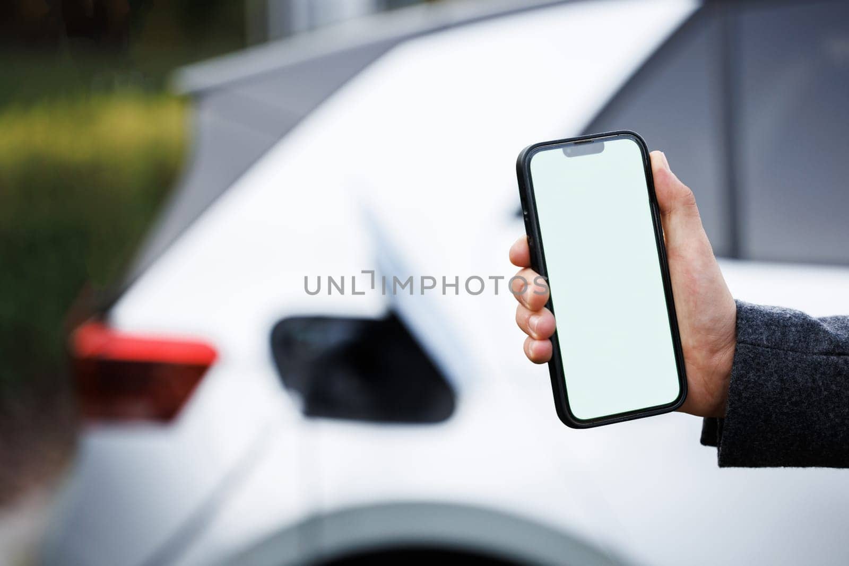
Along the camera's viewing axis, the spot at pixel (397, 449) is 77.4 centimeters out.
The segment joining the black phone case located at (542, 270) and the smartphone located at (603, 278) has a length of 3.1 centimeters.
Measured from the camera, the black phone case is 53.7 centimeters away.
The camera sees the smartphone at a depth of 53.9 centimeters.
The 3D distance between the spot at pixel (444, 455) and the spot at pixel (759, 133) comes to 31.1 centimeters.
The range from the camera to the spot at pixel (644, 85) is 75.4 centimeters.
